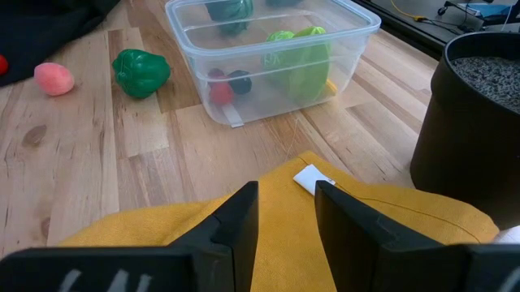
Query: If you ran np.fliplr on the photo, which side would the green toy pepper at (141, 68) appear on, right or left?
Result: Right
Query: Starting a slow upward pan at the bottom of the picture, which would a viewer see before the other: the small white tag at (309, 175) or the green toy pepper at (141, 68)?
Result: The small white tag
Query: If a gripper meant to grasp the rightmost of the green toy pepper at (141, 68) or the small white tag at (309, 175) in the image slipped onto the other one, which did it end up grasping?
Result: The green toy pepper
